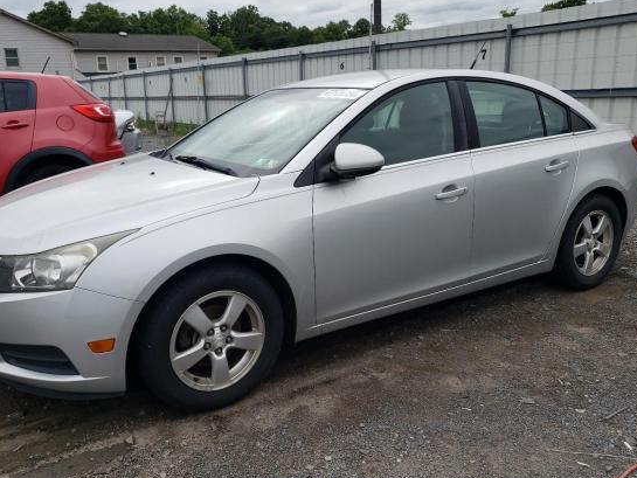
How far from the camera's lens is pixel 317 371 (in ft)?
11.1

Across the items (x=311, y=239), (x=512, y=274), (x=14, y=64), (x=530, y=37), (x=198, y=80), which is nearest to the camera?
(x=311, y=239)

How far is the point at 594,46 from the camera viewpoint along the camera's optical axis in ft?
27.5

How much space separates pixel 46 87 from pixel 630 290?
5.80 metres

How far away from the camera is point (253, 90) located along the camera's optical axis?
16260 millimetres

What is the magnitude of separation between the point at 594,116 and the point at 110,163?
3407 millimetres

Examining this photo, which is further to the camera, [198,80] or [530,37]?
[198,80]

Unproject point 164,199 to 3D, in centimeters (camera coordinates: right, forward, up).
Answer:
(-74, 287, 19)

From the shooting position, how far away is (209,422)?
9.36 feet

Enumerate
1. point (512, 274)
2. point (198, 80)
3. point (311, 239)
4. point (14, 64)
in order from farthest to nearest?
1. point (14, 64)
2. point (198, 80)
3. point (512, 274)
4. point (311, 239)

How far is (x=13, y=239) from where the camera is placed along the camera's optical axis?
8.81 ft

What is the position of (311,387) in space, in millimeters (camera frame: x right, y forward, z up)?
(-38, 3188, -777)

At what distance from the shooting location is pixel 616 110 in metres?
8.37

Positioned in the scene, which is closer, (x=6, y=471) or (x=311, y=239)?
(x=6, y=471)

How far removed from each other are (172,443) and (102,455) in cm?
30

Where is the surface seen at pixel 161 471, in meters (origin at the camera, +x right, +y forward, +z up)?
(-0.65, 2.51, -0.96)

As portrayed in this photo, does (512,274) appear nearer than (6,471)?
No

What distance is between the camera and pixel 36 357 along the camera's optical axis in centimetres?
262

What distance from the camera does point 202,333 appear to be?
2774 mm

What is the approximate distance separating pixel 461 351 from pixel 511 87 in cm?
180

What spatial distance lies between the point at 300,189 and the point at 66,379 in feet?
4.57

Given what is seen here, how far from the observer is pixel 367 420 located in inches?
113

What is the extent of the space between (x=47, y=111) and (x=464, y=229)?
15.2 feet
